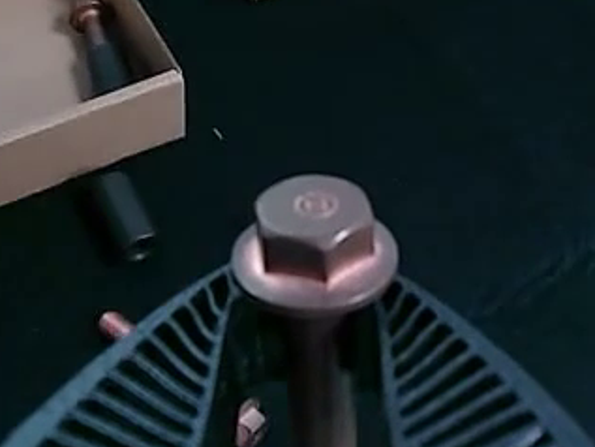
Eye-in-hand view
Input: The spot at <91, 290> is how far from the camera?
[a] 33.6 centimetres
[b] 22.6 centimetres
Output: a
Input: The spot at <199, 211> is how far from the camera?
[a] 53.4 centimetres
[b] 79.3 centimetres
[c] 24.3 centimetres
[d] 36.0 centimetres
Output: d
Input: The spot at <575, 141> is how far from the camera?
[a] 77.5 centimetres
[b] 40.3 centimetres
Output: b
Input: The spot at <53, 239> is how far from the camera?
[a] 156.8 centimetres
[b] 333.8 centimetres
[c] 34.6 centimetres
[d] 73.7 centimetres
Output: c
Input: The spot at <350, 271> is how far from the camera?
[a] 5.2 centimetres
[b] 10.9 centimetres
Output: b
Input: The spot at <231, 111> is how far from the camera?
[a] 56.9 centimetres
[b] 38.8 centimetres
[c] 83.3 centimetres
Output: b
